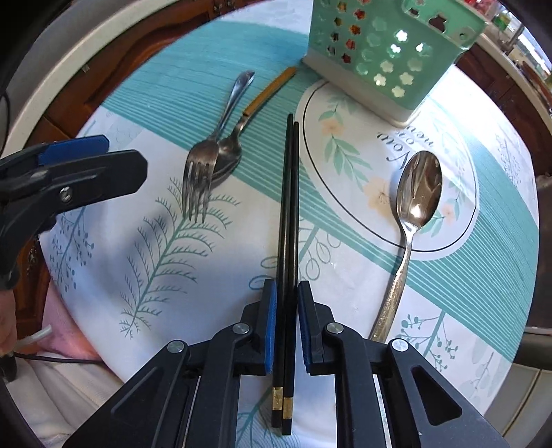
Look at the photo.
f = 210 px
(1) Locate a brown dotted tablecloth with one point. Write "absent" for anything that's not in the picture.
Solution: absent
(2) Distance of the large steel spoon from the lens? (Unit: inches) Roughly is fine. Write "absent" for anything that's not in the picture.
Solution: 5 in
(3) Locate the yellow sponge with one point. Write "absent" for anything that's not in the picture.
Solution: absent
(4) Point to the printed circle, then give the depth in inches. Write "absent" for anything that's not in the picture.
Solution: (462, 220), 6 in
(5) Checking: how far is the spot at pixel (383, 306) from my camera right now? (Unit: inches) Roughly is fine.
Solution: 5 in
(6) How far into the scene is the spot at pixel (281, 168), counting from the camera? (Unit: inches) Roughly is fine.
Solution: 6 in
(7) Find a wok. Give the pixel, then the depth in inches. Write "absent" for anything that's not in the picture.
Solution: absent
